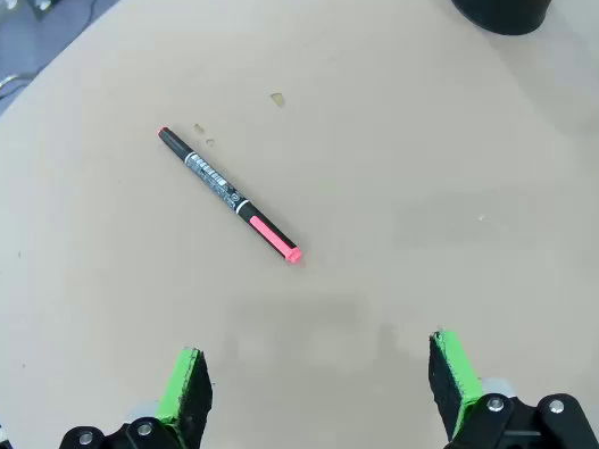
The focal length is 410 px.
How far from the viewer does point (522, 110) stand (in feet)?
0.793

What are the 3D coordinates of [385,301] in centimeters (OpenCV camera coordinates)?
(5.2, 4.6, 24.0)

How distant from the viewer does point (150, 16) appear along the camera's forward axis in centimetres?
30.2

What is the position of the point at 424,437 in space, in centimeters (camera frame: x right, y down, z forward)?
(7.7, 13.1, 22.3)

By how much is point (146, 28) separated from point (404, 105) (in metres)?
0.218

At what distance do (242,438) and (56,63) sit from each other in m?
0.353

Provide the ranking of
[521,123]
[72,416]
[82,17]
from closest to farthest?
[521,123]
[72,416]
[82,17]

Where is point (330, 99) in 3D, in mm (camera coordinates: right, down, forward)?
(20, -83, 264)

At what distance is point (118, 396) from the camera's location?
26.0cm

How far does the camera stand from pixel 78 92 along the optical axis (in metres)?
0.303

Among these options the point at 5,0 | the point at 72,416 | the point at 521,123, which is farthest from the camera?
the point at 5,0

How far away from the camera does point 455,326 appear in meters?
0.231

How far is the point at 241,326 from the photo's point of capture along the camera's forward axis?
0.253 m

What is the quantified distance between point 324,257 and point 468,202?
0.096 meters

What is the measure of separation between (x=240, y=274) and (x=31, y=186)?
20.7 centimetres

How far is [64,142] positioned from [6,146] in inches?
3.20

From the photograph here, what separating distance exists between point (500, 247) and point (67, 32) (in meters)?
1.848

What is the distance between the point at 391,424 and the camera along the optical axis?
22.8 centimetres

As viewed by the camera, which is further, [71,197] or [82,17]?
[82,17]

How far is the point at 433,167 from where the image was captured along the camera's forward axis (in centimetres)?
24.7

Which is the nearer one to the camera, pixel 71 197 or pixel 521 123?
pixel 521 123

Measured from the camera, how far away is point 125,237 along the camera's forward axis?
276mm

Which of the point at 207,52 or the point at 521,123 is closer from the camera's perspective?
the point at 521,123
